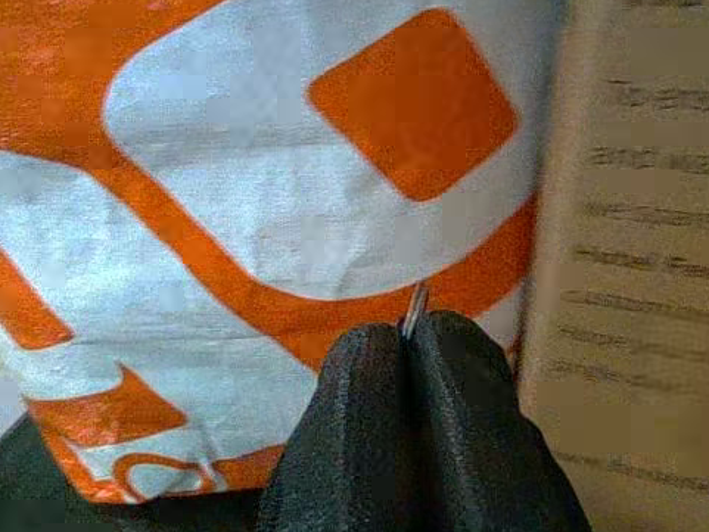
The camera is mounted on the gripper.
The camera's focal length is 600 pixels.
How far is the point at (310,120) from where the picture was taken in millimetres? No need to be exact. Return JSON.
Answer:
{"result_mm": 188}
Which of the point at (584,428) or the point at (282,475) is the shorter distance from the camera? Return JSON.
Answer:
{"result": "point at (282,475)"}
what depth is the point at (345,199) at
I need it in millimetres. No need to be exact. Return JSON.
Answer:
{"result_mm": 205}
